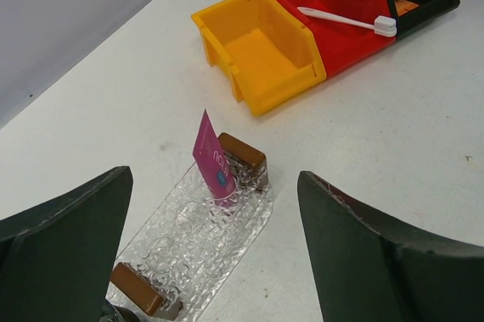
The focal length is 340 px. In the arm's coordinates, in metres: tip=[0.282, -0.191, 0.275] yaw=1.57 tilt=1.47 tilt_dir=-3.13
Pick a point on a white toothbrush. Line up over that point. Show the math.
White toothbrush: pixel (385, 28)
Spot straight below the gripper: (256, 283)
Offset right in the picture ~ 0.193 m
Offset up in the picture ~ 0.306 m
Picture right, in the arm's axes = (cos(yaw), sin(yaw)) = (cos(1.57), sin(1.57)) = (0.001, 1.000)
Picture up, in the arm's axes = (-sin(yaw), cos(yaw)) = (-1.000, 0.001)
Move = offset right * picture right + offset up * picture up = 0.193 * (0.001, 1.000) + 0.306 * (-1.000, 0.001) = (-0.306, 0.193) m
Target = tip + move = (0.282, -0.191) + (-0.306, 0.193) = (-0.024, 0.002) m
Length of the move = sqrt((-0.306)**2 + 0.193**2) = 0.362 m
Already lined up (within 0.02 m)? 0.362 >= 0.02, so no
